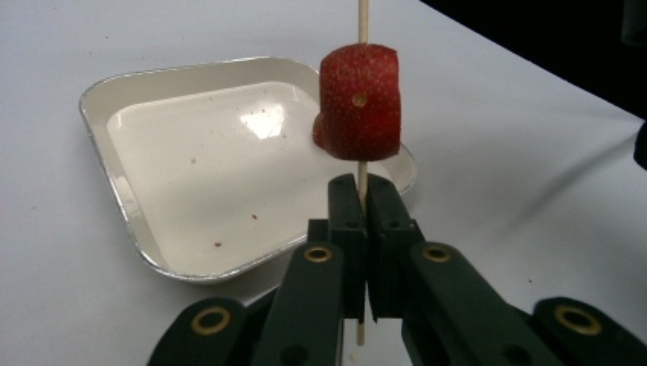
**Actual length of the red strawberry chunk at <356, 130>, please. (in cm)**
2.7 cm

